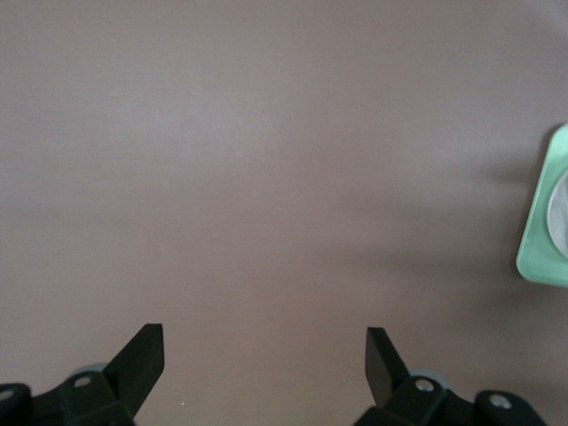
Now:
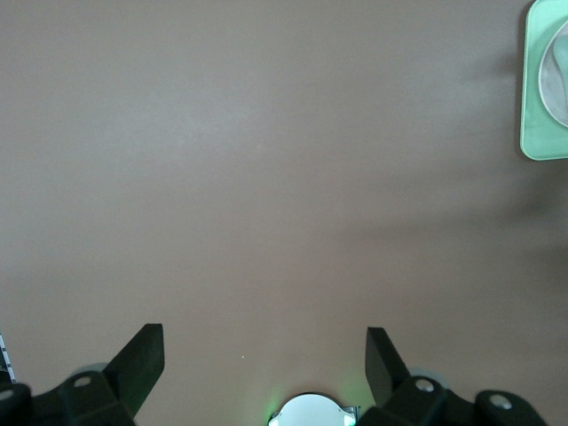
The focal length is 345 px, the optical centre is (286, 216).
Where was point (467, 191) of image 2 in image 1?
[452, 290]
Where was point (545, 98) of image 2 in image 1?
[551, 224]
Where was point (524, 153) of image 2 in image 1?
[517, 267]
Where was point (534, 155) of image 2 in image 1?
[527, 273]
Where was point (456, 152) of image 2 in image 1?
[452, 249]
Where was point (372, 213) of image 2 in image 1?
[352, 288]
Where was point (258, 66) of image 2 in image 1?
[273, 109]
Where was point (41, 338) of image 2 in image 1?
out of view
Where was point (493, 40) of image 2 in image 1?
[514, 149]
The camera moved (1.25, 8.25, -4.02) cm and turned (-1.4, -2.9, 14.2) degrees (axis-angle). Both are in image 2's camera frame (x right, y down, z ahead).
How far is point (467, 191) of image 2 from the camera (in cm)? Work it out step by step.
In image 1: (452, 290)
Lens distortion: small
Corrected for the turn = (452, 290) rotated by (1.4, 2.9, -14.2) degrees = (486, 237)
Shift in y = 237 − 191 = 46 px
Pixels from centre = 237 − 216 = 21 px
Depth = (focal length × move down − pixels from centre × move ahead) / shift = (345 × 8.25 − 21 × (-4.02)) / 46 = (2846.25 − (-84.42)) / 46 = 2930.67 / 46 = 63.7 cm
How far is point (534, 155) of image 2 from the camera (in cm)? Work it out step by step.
In image 1: (527, 273)
Lens distortion: small
Corrected for the turn = (527, 273) rotated by (1.4, 2.9, -14.2) degrees = (559, 201)
Shift in y = 201 − 155 = 46 px
Pixels from centre = 201 − 216 = -15 px
Depth = (focal length × move down − pixels from centre × move ahead) / shift = (345 × 8.25 − (-15) × (-4.02)) / 46 = (2846.25 − 60.3) / 46 = 2785.95 / 46 = 60.6 cm
